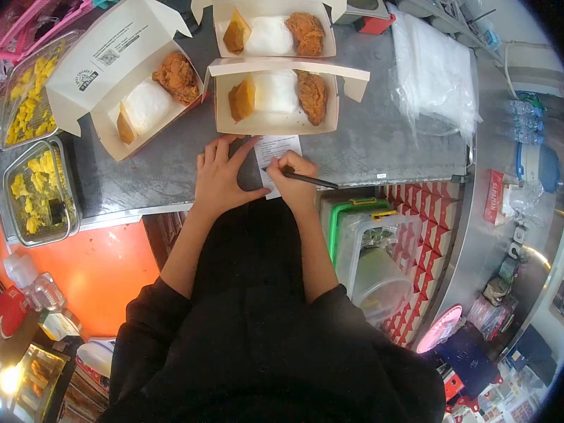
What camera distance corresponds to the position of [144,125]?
270 millimetres

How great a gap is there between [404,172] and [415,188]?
1.851ft

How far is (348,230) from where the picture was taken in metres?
0.929

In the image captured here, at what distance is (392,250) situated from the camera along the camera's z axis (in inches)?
41.46

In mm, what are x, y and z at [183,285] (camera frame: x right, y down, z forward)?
(-145, 110, 286)

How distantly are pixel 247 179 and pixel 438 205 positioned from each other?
31.48 inches

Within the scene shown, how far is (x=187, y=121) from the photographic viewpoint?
324mm

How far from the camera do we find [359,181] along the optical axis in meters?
0.409

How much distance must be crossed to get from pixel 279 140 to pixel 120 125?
0.282 m

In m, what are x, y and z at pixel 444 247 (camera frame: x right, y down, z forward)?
(0.678, 0.140, 0.703)

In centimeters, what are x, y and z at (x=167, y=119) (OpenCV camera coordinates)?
(-18.0, -15.0, 28.9)

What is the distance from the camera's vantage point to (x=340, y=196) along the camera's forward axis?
1.235 meters

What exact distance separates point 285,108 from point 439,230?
81.1 centimetres

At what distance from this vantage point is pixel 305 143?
0.367m

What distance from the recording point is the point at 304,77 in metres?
0.288

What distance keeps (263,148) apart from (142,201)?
9.52 inches

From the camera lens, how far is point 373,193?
1.213 m

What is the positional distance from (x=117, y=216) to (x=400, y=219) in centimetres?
96.9
